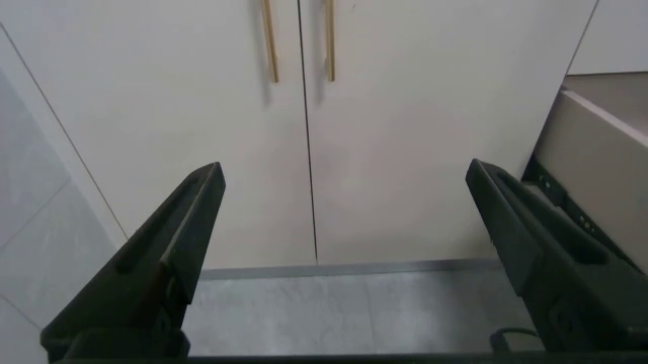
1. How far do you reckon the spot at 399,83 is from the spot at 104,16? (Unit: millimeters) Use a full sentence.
From the spot at 399,83 to the spot at 104,16 it is 413 millimeters.
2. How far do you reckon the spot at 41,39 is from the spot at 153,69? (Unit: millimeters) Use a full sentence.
From the spot at 41,39 to the spot at 153,69 it is 146 millimeters.
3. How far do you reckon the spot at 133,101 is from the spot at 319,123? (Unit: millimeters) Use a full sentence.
From the spot at 133,101 to the spot at 319,123 it is 289 millimeters.
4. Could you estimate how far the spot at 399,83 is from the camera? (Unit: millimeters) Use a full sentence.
Relative to the camera, the spot at 399,83 sits at a depth of 497 millimeters.
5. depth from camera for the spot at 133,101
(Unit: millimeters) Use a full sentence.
The spot at 133,101 appears at a camera distance of 506 millimeters.
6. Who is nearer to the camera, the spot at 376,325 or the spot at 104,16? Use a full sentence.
Of the spot at 104,16 and the spot at 376,325, the one nearer the lens is the spot at 104,16.
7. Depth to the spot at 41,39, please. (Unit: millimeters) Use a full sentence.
From the lens, the spot at 41,39 is about 449 millimeters away.
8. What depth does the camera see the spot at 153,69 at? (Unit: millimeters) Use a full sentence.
The distance between the lens and the spot at 153,69 is 476 millimeters.
